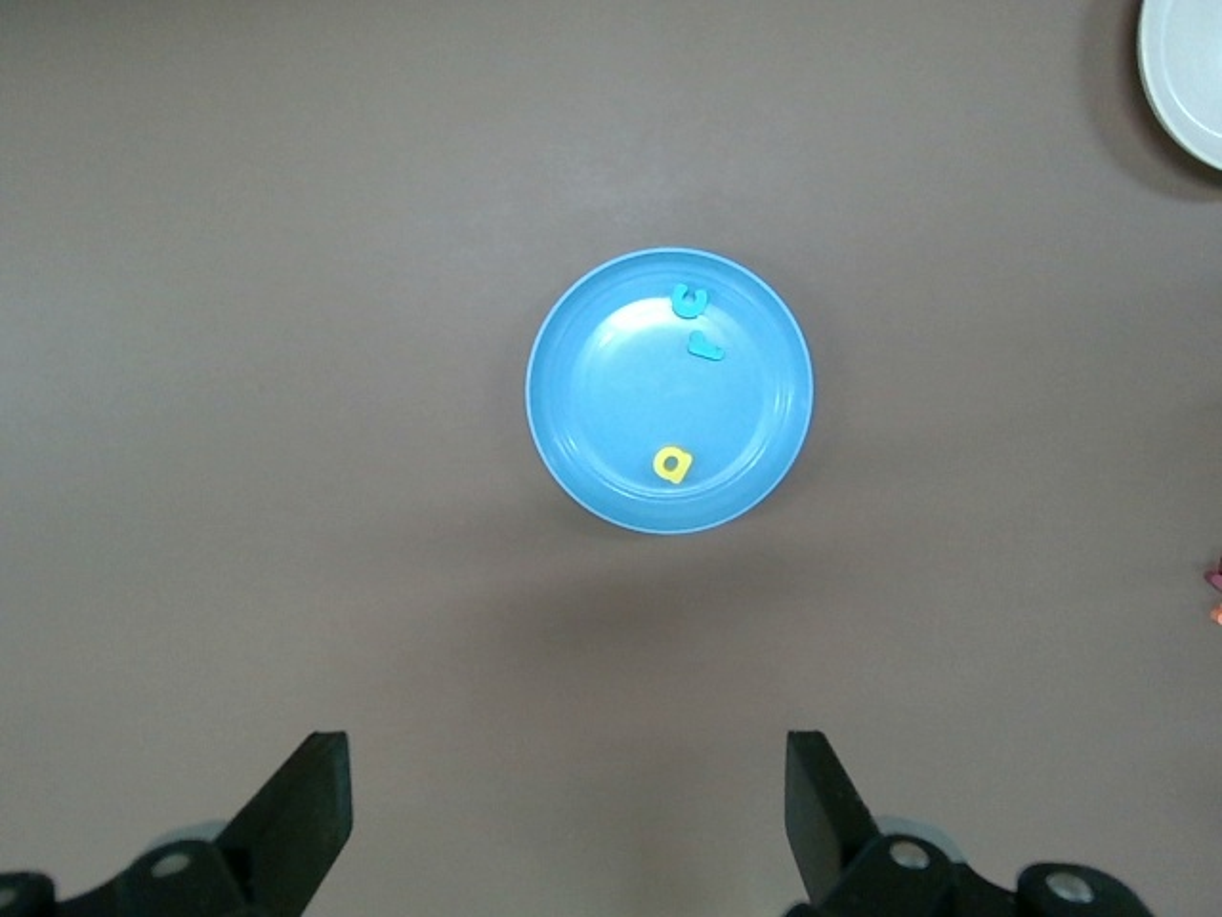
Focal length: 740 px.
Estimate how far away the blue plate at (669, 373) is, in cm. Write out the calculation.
Actual size ≈ 19.8 cm
Edge pixels: (568, 491), (770, 289)
Size in the image = √((770 - 568)² + (491 - 289)²) = 286 px
Depth = focal length × actual size / size in the image = 740 × 19.8 / 286 = 51.2 cm
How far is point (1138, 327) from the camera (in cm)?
51.8
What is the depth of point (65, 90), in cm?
50.3
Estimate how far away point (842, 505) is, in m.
0.55
